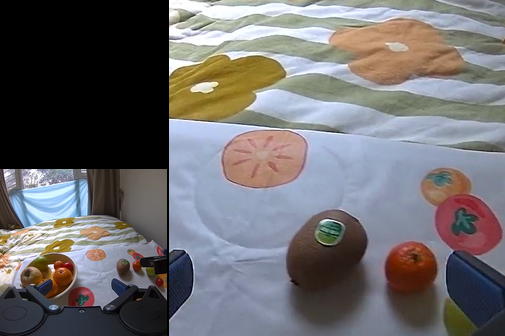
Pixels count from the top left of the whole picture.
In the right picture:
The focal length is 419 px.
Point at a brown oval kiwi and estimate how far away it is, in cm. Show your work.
Location: (326, 249)
Edge pixels: (296, 285), (354, 217)
Span in the image = √((354 − 296)² + (285 − 217)²) = 89 px
Physical span ≈ 6.2 cm
Distance from the camera = focal length × physical span ÷ span in the image = 419 × 6.2 ÷ 89 = 29.2 cm
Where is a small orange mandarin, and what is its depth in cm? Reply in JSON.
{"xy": [410, 267], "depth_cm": 27.1}
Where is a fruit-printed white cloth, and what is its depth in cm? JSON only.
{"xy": [255, 227], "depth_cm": 32.9}
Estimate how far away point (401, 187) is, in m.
0.357
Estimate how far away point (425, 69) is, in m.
0.805
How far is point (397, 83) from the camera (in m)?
0.774
